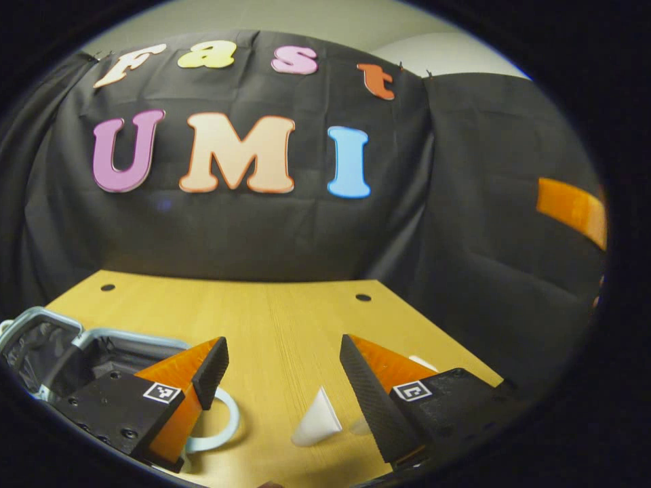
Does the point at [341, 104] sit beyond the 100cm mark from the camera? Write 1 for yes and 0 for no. 0
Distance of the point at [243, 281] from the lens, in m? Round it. 0.75
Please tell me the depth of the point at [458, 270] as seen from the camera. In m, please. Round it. 0.86
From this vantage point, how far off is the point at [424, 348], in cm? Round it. 45
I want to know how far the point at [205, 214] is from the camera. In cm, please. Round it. 62
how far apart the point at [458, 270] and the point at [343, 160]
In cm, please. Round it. 73
